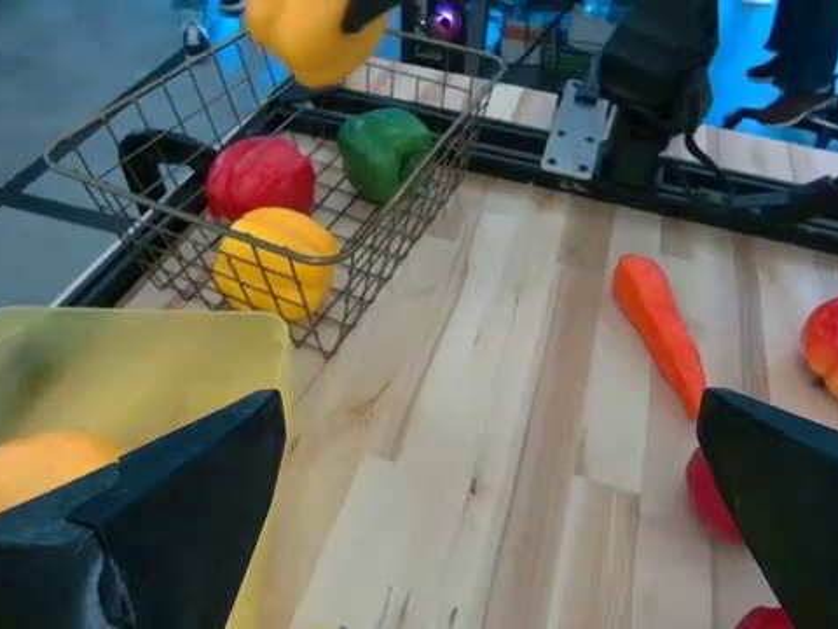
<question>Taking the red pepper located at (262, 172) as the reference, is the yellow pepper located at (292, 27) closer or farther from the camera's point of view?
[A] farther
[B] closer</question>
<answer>[B]</answer>
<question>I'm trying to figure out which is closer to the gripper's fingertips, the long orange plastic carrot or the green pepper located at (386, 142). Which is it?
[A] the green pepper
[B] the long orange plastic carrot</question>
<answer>[B]</answer>
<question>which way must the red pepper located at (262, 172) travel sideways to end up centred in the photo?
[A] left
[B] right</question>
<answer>[B]</answer>
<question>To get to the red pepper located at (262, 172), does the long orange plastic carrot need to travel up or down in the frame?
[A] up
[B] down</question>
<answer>[A]</answer>
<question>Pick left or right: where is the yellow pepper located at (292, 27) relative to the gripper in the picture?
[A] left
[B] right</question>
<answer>[A]</answer>
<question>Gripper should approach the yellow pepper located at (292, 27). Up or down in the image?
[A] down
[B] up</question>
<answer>[B]</answer>
